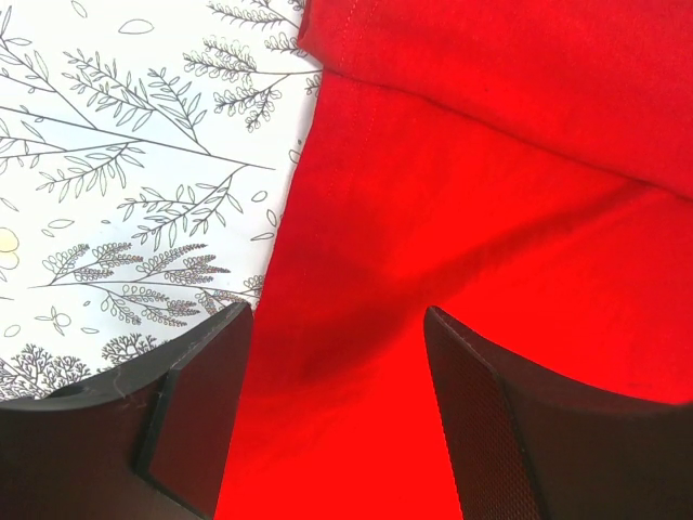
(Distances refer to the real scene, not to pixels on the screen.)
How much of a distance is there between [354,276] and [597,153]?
11.2cm

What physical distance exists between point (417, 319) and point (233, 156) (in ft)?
0.335

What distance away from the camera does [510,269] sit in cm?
18.7

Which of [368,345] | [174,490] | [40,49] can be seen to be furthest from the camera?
[368,345]

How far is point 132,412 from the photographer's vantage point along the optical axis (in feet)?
0.221

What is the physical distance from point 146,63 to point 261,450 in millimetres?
168

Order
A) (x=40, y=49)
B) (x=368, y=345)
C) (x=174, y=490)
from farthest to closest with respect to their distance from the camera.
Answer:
(x=368, y=345) > (x=40, y=49) > (x=174, y=490)

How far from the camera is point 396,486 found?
0.702 ft

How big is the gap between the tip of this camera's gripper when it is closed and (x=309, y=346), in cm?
4.1

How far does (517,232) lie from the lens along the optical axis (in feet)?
0.597

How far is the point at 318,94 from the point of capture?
15.5 cm

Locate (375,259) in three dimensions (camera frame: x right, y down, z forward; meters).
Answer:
(0.016, -0.002, 0.177)

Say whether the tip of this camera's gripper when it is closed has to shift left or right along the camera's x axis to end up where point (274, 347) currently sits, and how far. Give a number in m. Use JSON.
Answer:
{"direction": "left", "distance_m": 0.026}

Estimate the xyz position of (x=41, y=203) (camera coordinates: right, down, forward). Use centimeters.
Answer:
(-11.0, -2.3, 15.5)

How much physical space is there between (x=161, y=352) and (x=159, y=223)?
8.0 centimetres

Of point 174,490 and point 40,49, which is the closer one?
point 174,490

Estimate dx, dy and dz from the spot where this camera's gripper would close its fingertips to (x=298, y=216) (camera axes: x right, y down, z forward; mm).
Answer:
(-14, -37, 19)

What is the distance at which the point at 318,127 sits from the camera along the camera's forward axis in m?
0.158

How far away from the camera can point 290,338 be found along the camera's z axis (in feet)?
0.599

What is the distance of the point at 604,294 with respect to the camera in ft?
0.646

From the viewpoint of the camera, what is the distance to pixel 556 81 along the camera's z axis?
0.539 ft

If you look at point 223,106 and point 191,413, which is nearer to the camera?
point 191,413

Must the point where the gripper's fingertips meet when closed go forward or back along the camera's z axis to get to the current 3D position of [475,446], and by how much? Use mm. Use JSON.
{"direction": "back", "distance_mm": 56}

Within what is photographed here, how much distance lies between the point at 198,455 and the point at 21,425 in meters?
0.060

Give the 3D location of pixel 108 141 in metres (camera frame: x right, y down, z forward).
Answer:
(-0.083, -0.044, 0.152)

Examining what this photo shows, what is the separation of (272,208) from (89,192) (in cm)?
6.8
